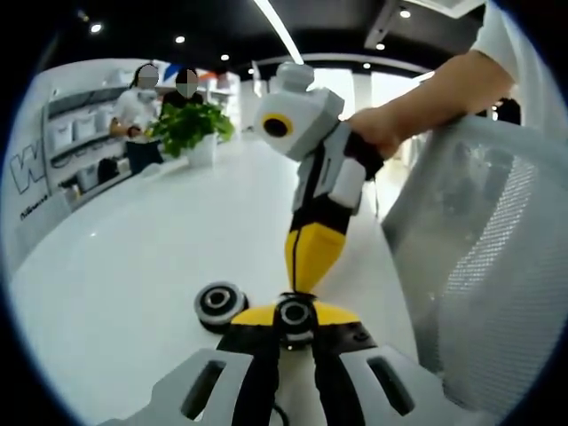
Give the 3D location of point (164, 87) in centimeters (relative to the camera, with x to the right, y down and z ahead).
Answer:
(-170.1, -177.5, 166.7)

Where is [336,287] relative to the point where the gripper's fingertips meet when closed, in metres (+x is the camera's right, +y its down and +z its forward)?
(0.039, 0.004, 0.045)

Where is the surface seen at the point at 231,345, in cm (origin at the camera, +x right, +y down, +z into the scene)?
(-2.6, 5.5, 6.6)

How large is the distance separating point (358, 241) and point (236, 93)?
5.070 metres

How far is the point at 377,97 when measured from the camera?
12.401 ft

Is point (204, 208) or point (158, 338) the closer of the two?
point (158, 338)

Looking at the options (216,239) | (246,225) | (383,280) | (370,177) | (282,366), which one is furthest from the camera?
(246,225)

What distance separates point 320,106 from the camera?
130 millimetres

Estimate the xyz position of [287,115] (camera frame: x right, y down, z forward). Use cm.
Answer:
(-0.2, -8.5, 14.0)

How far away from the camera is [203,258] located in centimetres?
20.2

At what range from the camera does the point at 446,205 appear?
0.529 ft

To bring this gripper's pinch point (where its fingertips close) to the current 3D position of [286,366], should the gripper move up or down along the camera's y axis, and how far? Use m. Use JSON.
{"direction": "down", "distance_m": 0.040}

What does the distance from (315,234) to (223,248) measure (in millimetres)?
142

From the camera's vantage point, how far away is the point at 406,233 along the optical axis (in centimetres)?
22.0

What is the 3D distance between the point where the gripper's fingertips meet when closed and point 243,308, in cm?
4.3

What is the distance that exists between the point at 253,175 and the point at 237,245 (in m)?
0.329

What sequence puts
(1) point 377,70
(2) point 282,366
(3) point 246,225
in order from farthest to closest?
1. (1) point 377,70
2. (3) point 246,225
3. (2) point 282,366

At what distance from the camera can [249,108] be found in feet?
14.436

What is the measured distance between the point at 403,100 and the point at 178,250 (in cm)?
33.5

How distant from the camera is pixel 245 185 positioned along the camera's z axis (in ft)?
1.429

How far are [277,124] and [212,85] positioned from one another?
3765mm

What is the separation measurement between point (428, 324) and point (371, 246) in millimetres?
115

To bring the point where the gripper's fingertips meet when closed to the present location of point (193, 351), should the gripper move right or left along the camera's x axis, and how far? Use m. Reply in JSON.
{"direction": "left", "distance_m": 0.076}

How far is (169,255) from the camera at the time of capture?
0.680ft

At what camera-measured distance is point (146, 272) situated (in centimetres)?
17.6

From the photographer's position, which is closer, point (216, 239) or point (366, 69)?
point (216, 239)

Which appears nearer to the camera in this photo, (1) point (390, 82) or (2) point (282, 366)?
(2) point (282, 366)
